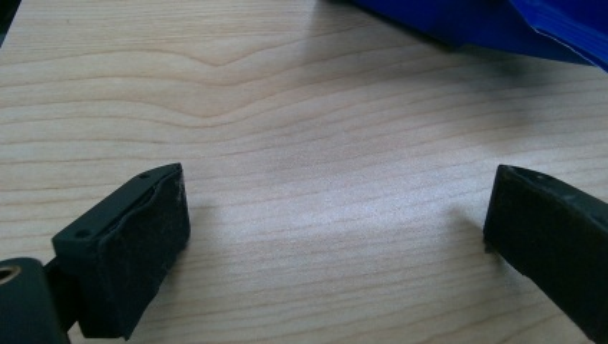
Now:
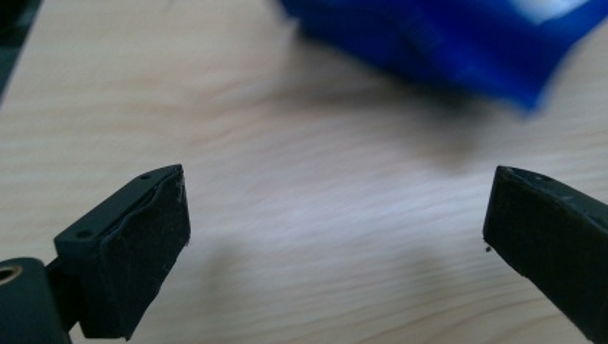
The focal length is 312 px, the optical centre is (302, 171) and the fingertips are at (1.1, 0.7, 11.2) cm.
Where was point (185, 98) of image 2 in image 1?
[198, 65]
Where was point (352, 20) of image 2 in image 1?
out of view
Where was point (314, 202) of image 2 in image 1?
[347, 184]
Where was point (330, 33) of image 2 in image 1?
out of view
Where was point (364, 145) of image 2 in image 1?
[406, 119]
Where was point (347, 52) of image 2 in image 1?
[384, 15]
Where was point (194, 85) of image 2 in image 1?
[208, 51]
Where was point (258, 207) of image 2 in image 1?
[281, 189]
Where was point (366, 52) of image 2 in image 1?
[408, 14]
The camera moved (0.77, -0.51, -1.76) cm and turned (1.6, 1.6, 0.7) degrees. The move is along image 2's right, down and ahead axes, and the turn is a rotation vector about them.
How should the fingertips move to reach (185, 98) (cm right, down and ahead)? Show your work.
Match in image 1: (198, 65)
Lens distortion: small
With the camera's turn undone = (198, 65) rotated by (-1.6, -1.6, -0.7) degrees = (188, 75)
Disparity in y = 75 - 98 = -23 px
Pixels from centre = 75 - 171 = -96 px
Depth = (focal length · move down - pixels from centre · move ahead) / disparity = (312 · (-0.51) - (-96) · (-1.76)) / (-23) = (-159.12 - 168.96) / (-23) = -328.08 / (-23) = 14.3 cm
Right of the camera = (x - centre x) · depth / focal length = (185 - 302) · 14.3 / 312 = -5.4 cm
Down from the camera = (y - centre y) · depth / focal length = (98 - 171) · 14.3 / 312 = -3.3 cm
Offset = (right, down, depth) - fingertips = (-5.4, -3.3, 14.3) - (1.1, 0.7, 11.2) = (-6.5, -4.0, 3.1) cm
Between the fingers? no
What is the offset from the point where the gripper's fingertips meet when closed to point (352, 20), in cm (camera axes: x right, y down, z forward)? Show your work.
Match in image 1: out of view, so can't triangulate
Estimated depth ≈ 13.0 cm
Right of the camera = (x - centre x) · depth / focal length = (352 - 302) · 13.0 / 312 = 2.1 cm
Down from the camera = (y - centre y) · depth / focal length = (20 - 171) · 13.0 / 312 = -6.3 cm
Offset = (right, down, depth) - fingertips = (2.1, -6.3, 13.0) - (1.1, 0.7, 11.2) = (1.0, -7.0, 1.8) cm
Between the fingers? no
